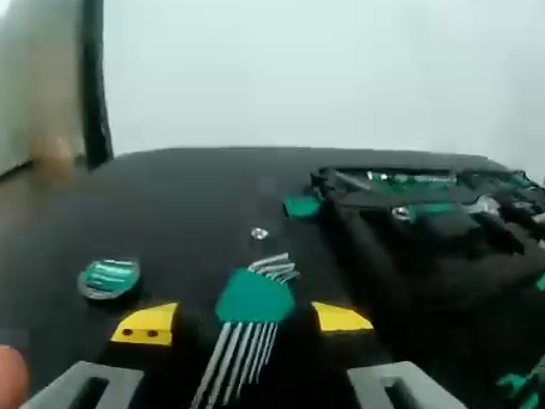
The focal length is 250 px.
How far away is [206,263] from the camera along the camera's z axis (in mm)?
203

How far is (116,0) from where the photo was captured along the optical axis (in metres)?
0.406

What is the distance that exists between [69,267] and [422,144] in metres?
0.825

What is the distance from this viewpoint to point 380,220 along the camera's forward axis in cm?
22.0

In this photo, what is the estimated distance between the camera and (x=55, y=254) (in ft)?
0.621

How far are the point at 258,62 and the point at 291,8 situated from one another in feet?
0.546

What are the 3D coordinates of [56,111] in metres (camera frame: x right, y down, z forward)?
(-0.487, -0.211, 0.393)

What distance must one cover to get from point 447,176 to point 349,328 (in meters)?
0.389

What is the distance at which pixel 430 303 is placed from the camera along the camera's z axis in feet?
0.421

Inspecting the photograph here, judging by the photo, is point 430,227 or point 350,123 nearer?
point 430,227

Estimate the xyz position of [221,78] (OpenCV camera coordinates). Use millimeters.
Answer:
(-115, -300, 542)

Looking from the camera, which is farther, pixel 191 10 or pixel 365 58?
pixel 365 58

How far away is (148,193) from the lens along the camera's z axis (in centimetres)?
33.2

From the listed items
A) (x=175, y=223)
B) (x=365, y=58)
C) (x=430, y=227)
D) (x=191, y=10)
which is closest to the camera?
(x=430, y=227)

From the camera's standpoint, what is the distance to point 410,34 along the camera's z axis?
0.501 metres

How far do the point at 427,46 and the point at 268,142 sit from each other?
1.821ft

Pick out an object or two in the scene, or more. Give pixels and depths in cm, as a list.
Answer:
- green holder (251,309): 16.2 cm
- black table (167,207): 29.2 cm
- open toolbox (442,231): 20.2 cm

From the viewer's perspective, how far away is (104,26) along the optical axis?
435mm
